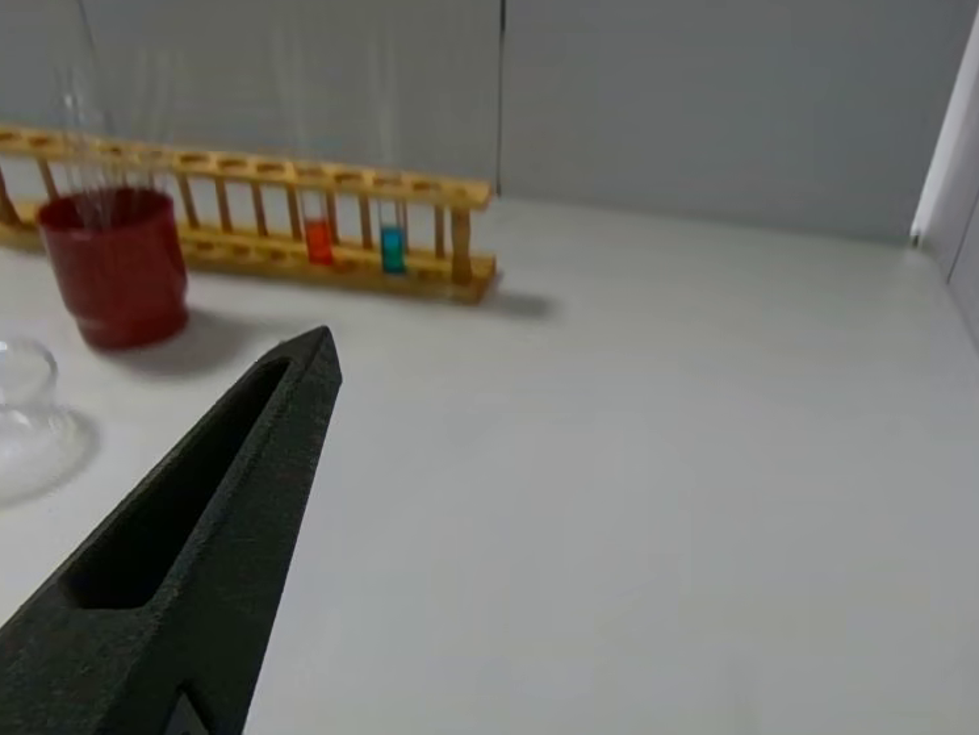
What would the dark red cup measure tip to tip?
Answer: 0.105 meters.
Depth-wise, which is further back, the wooden rack or the dark red cup?
Answer: The wooden rack.
